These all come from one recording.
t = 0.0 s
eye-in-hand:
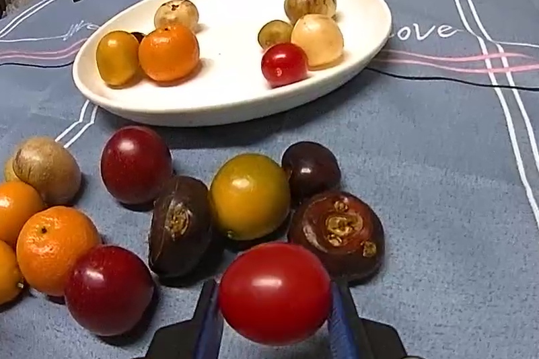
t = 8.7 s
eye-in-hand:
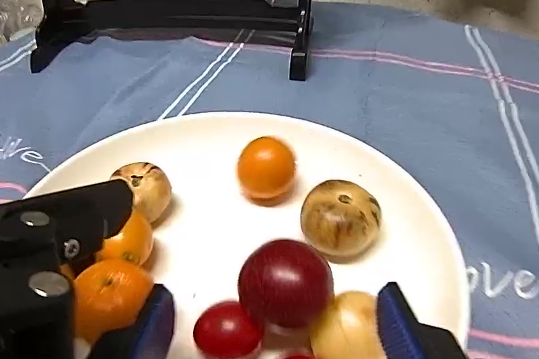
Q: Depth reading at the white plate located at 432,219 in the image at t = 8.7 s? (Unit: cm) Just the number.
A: 21.8
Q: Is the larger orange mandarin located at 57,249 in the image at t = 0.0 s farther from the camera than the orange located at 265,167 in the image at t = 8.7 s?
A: No.
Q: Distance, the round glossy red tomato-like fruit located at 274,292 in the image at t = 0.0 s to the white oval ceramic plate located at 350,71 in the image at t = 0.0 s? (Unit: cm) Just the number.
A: 17.0
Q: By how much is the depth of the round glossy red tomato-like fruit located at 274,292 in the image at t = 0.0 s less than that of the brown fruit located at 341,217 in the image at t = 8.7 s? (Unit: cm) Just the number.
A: 10.8
